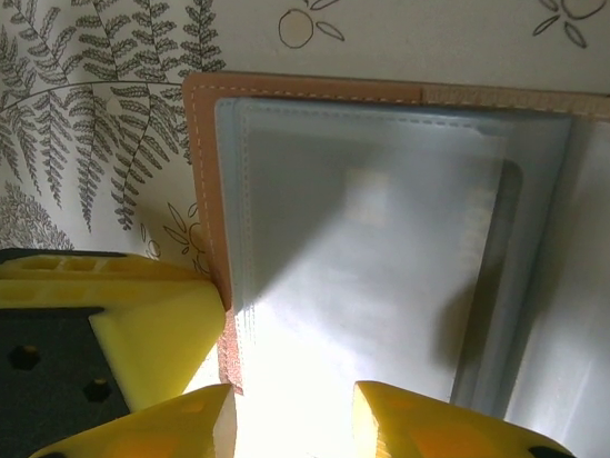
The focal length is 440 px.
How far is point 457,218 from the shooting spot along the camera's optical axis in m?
0.084

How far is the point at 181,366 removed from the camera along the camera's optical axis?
11.3cm

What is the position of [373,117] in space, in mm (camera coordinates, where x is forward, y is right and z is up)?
(85, 13, 22)

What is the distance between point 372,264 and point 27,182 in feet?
0.502

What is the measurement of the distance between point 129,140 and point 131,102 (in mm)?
12

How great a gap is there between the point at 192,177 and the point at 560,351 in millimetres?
100

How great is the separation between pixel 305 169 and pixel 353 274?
2.7 cm

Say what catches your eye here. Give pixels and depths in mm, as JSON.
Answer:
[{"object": "grey-blue pockets", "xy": [377, 216], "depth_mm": 93}]

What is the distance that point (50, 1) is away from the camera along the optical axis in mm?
129

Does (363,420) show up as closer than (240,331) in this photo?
Yes

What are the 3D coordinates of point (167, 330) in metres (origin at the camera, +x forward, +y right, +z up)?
(0.109, -0.035, -0.026)

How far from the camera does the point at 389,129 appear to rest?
0.084m

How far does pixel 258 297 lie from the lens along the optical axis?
0.123 m

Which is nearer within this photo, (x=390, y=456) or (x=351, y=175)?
(x=390, y=456)

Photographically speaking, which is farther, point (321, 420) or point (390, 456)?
point (321, 420)

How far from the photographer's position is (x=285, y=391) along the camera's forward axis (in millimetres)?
135

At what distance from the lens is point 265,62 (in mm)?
101

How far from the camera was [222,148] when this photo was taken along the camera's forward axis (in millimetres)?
109
